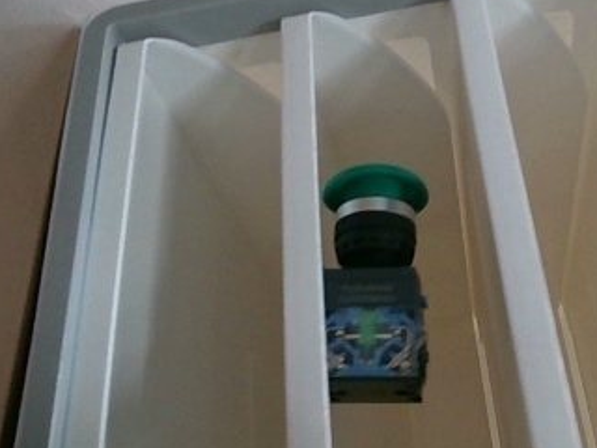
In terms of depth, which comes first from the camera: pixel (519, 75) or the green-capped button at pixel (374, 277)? the green-capped button at pixel (374, 277)
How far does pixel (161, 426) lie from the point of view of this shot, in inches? ~10.3 in
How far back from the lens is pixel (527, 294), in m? ~0.202 m
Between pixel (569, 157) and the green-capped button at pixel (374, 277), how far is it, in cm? ~17.4 cm
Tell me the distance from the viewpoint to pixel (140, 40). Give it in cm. ~30.2 cm
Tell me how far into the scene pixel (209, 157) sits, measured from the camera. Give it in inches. ~13.8 in
